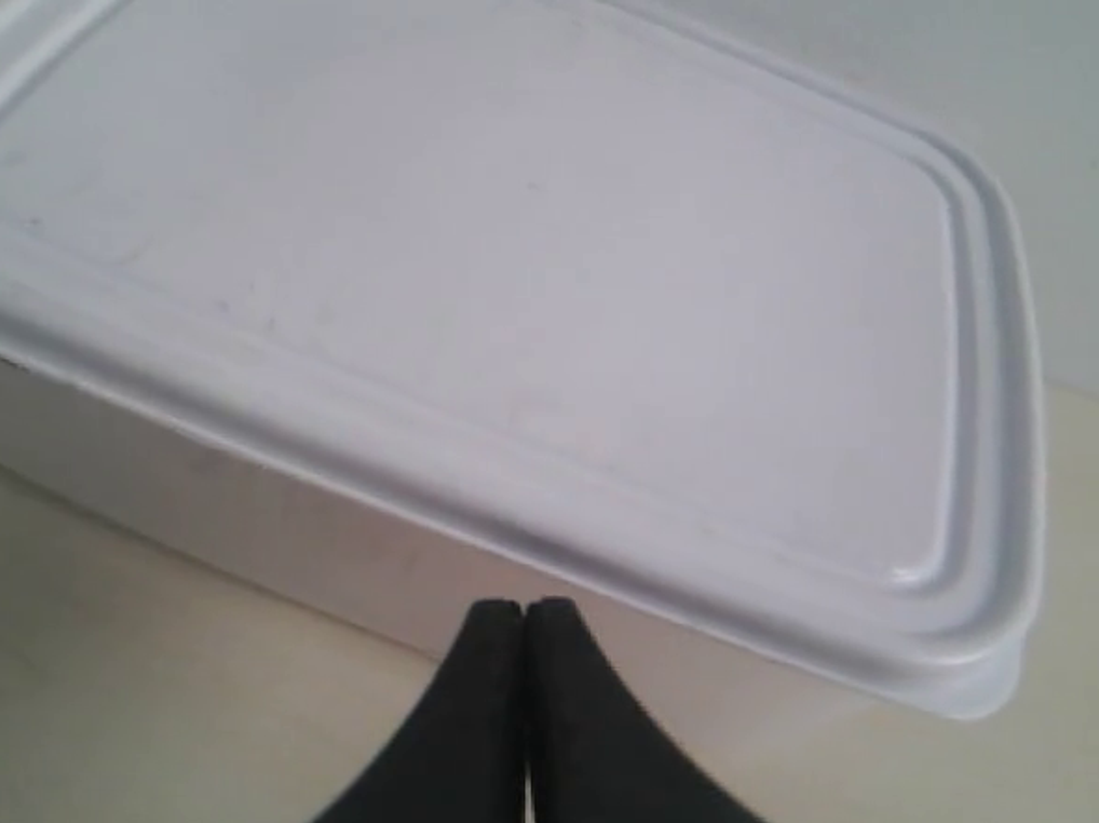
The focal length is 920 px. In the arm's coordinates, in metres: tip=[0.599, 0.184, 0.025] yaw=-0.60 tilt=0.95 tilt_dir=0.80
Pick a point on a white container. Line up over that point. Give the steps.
White container: at (336, 293)
Going straight down, the gripper lands at: (516, 679)
Offset right in the image: about -0.030 m
Offset up in the image: about 0.065 m
Image right, in the arm's axes = (cos(yaw), sin(yaw)) = (cos(-0.60), sin(-0.60)) = (0.825, -0.565)
Image up, in the arm's axes = (-sin(yaw), cos(yaw)) = (0.565, 0.825)
Move = offset right * image right + offset up * image up = -0.030 * (0.825, -0.565) + 0.065 * (0.565, 0.825) = (0.012, 0.071) m
New position = tip + move = (0.599, 0.184) + (0.012, 0.071) = (0.611, 0.255) m
Distance to move = sqrt(0.012^2 + 0.071^2) = 0.072 m
Lined up before the move (within 0.02 m)? 0.072 >= 0.02, so no
